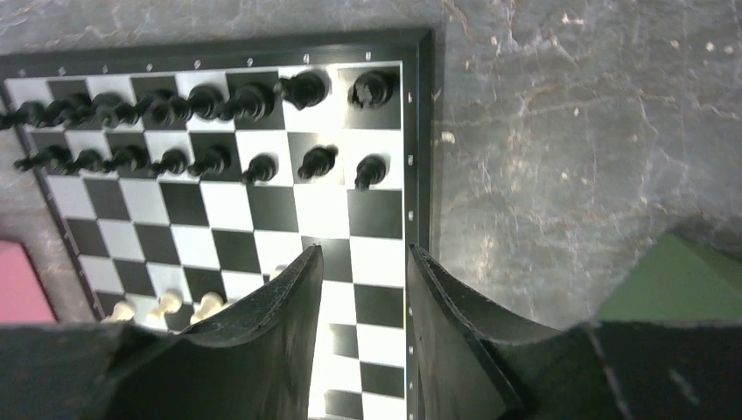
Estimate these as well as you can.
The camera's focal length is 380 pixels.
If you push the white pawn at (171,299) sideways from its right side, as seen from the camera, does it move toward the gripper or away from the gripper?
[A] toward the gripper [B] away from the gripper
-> B
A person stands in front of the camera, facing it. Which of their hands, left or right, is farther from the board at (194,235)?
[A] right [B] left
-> B
